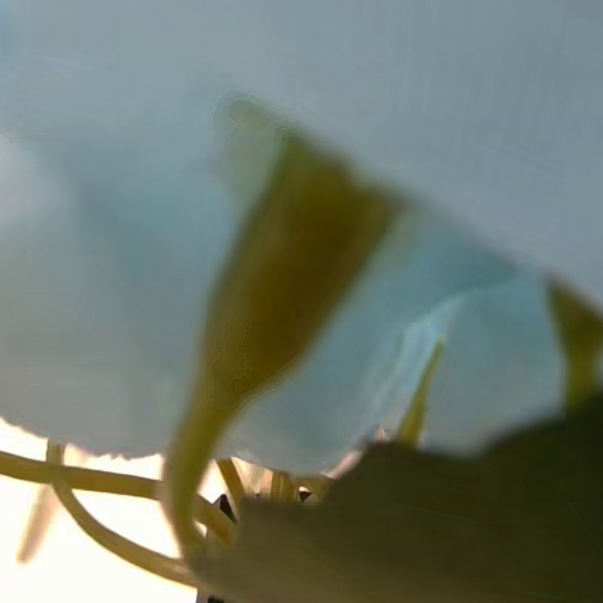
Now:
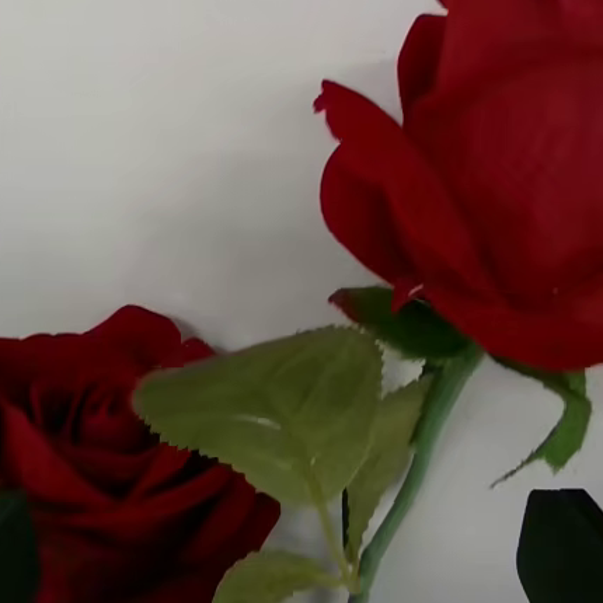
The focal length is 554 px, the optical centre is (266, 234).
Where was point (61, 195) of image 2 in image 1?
out of view
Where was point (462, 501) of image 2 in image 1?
out of view
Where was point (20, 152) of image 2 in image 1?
out of view
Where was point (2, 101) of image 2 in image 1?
out of view
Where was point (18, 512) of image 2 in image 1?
on the gripper
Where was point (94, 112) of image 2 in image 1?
out of view
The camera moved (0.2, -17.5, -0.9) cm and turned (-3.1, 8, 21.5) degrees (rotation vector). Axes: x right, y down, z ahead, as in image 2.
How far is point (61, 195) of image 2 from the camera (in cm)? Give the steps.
Same point in image 1: out of view, so can't triangulate
Estimated depth ≈ 16.7 cm
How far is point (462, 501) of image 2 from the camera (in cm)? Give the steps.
Same point in image 1: out of view, so can't triangulate
Estimated depth ≈ 15.1 cm
